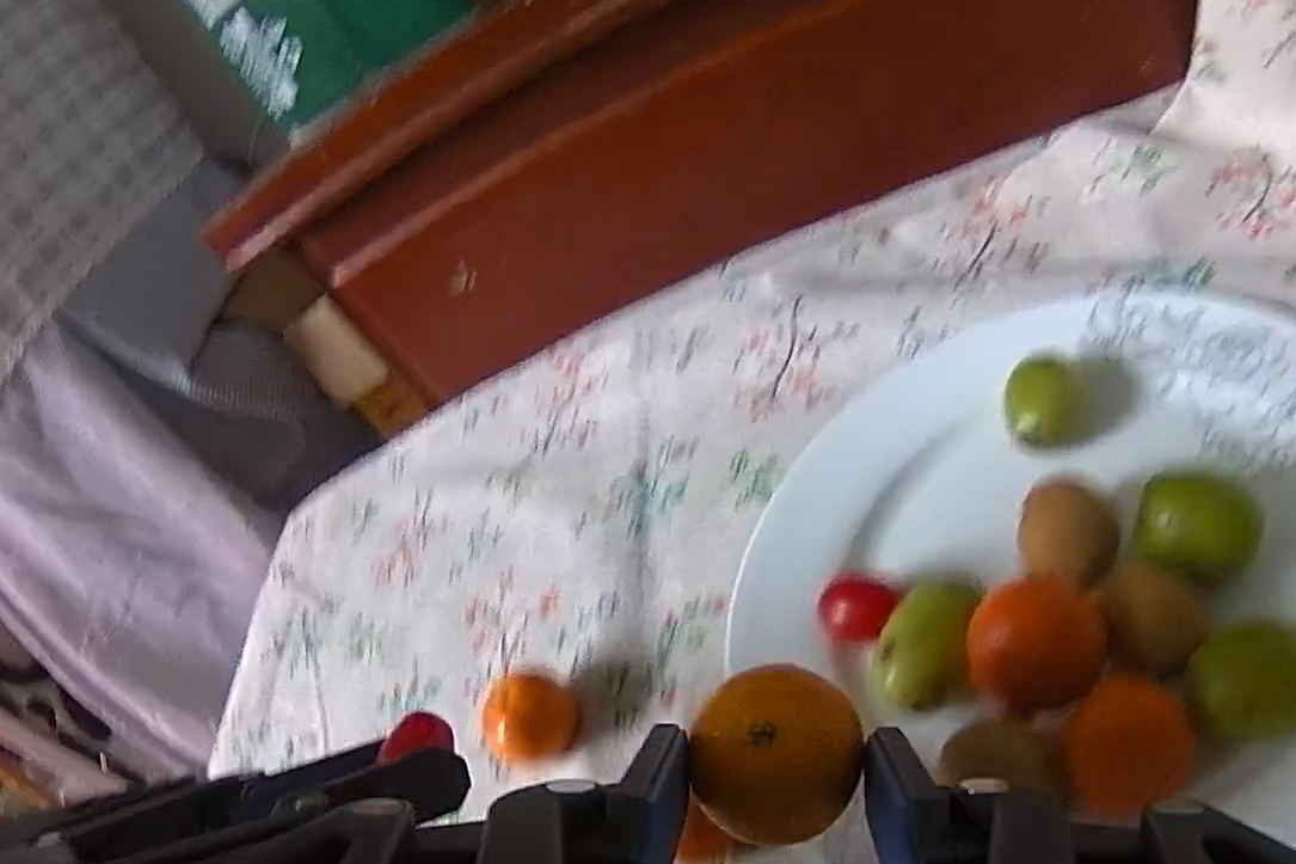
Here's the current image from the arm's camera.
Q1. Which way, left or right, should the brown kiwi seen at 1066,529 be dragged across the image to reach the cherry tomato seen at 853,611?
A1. left

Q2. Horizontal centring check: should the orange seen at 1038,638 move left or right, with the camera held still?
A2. left

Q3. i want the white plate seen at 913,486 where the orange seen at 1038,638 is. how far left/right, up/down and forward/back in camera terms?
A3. right by 1.5 centimetres, down by 3.8 centimetres and back by 8.3 centimetres

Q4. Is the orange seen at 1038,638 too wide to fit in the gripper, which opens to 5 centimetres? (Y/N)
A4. N

